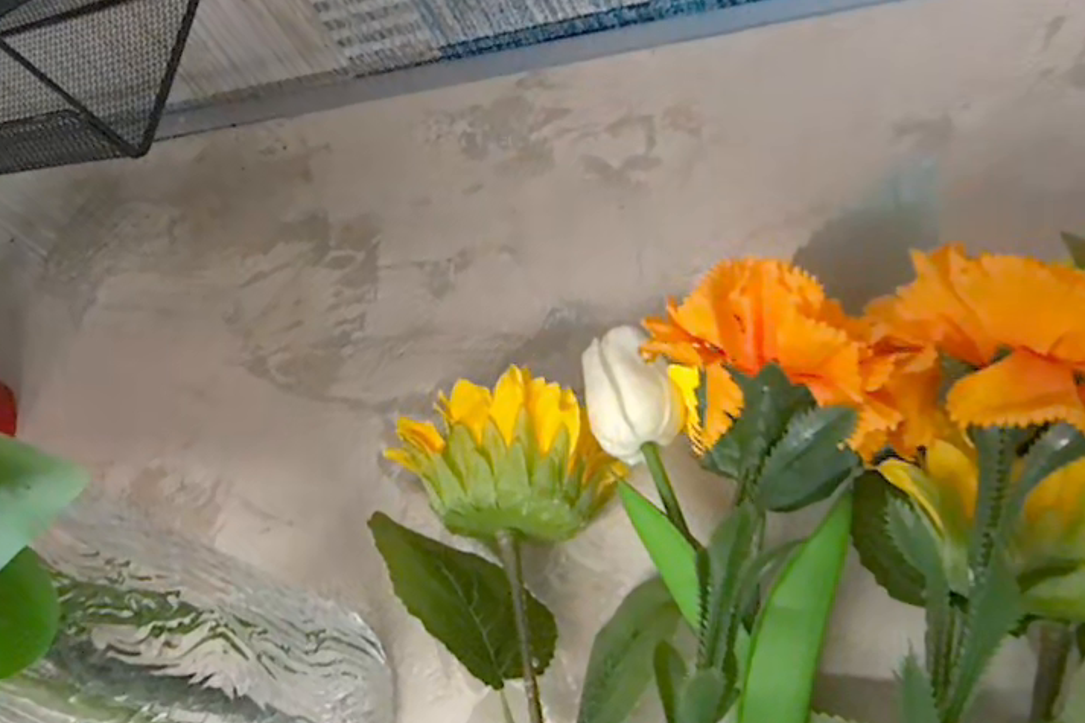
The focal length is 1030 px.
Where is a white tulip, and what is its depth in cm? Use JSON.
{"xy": [629, 401], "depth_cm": 35.8}
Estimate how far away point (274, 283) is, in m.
0.564
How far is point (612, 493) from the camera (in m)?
0.391
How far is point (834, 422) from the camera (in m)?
0.279
